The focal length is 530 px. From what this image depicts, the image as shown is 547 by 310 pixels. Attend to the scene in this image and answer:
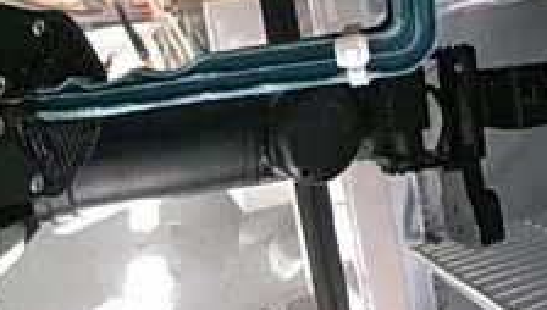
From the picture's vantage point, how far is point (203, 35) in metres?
1.341

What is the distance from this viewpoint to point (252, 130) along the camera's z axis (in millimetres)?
362

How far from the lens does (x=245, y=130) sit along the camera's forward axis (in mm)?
362

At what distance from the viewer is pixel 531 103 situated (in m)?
0.392

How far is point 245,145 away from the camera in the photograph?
363 mm

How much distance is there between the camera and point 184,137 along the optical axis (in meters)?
0.356

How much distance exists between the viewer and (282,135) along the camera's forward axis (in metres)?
0.353
